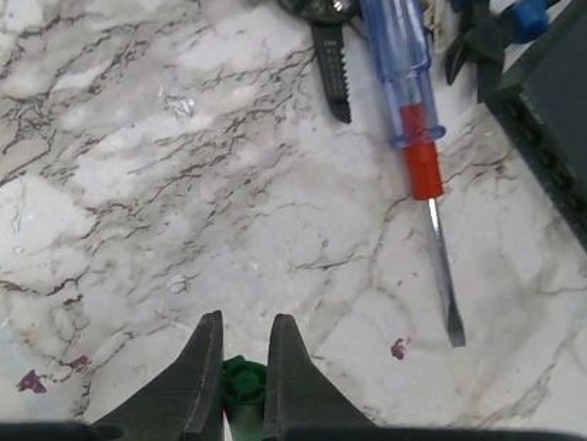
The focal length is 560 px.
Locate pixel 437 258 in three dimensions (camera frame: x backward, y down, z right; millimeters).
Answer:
(-259, 18, 66)

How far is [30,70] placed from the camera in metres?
0.197

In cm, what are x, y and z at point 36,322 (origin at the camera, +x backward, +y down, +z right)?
(-19.2, 3.6, -9.1)

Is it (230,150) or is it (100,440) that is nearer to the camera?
(100,440)

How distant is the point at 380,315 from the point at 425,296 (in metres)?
0.026

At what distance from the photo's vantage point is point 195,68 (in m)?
0.221

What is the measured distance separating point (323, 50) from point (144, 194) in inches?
3.78

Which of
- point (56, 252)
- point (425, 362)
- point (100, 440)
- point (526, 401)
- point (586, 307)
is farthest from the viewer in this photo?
point (586, 307)

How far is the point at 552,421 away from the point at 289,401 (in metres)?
0.254

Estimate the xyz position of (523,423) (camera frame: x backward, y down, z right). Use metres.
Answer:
(-0.279, 0.103, 0.117)

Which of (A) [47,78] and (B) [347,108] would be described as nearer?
(A) [47,78]

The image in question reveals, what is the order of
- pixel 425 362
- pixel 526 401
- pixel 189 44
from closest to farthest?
pixel 189 44
pixel 425 362
pixel 526 401

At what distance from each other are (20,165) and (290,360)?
136mm

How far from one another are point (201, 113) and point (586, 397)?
25.0cm

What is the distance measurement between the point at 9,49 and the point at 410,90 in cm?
15.2

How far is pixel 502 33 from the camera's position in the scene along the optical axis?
0.263 metres

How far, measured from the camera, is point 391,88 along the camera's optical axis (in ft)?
0.775

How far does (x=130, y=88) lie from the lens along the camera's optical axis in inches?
8.27

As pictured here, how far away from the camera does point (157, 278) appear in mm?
210

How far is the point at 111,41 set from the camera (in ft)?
0.684

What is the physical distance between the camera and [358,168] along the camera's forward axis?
248mm

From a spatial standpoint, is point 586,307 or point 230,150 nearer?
point 230,150

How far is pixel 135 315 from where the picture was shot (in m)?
0.206
